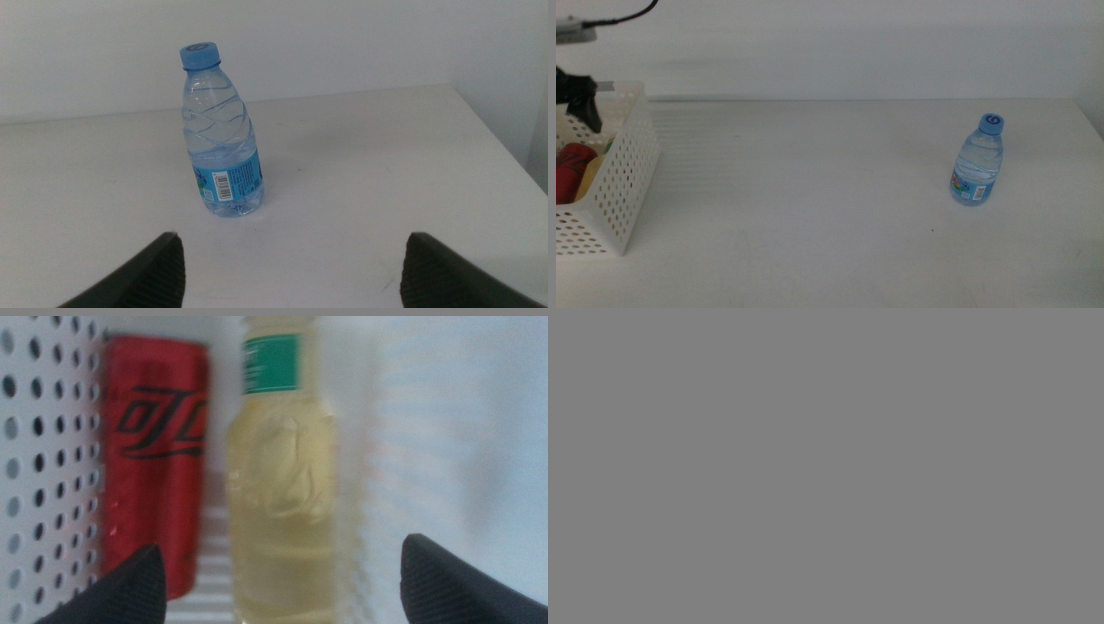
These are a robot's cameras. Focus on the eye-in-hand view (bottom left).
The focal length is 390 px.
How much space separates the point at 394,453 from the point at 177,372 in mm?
152

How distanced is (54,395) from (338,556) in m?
0.20

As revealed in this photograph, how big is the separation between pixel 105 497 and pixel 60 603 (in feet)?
0.19

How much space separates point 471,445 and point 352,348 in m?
0.10

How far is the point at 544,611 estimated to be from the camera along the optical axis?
0.242 feet

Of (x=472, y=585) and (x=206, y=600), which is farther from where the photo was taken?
(x=206, y=600)

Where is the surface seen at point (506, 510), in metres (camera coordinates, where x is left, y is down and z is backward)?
(-0.159, 0.027, -0.267)

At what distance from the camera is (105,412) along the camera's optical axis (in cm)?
21.3

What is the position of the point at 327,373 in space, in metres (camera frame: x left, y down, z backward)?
(-0.035, -0.064, -0.254)

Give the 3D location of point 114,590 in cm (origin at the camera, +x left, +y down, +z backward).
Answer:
(3.7, 2.8, -9.0)

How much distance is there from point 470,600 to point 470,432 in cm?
21.1

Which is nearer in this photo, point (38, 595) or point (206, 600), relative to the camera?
point (38, 595)

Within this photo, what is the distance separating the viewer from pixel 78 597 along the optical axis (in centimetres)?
8.8

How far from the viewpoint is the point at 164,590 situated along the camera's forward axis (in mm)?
115

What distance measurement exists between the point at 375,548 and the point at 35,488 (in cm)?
20.9

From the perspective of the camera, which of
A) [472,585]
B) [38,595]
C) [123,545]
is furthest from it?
[123,545]

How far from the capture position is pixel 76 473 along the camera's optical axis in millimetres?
201

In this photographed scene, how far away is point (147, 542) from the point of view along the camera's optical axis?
0.703 feet

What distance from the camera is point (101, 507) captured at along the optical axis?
8.75 inches

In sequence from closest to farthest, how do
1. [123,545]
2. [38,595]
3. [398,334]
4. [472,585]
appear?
1. [472,585]
2. [38,595]
3. [123,545]
4. [398,334]

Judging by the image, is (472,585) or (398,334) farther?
(398,334)

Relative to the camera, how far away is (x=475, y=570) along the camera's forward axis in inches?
3.64

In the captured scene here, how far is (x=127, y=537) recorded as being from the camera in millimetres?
215
